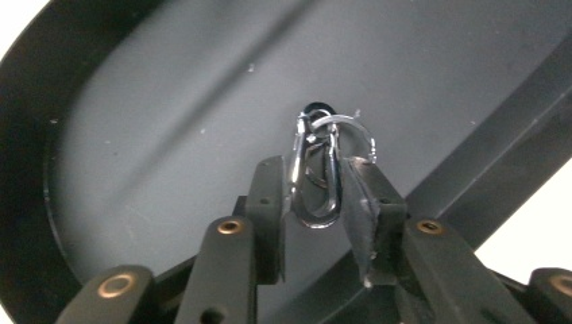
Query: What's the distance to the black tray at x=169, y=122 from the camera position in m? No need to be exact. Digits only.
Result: 0.12
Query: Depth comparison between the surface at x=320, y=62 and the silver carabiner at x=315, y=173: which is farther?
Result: surface at x=320, y=62
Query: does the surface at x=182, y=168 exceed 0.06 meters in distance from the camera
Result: yep
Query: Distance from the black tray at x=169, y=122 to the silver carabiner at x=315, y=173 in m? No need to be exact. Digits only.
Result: 0.06
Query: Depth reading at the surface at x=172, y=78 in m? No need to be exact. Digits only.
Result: 0.12
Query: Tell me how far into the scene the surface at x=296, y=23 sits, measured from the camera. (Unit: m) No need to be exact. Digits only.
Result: 0.12
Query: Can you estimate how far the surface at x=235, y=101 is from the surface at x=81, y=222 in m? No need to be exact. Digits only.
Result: 0.08
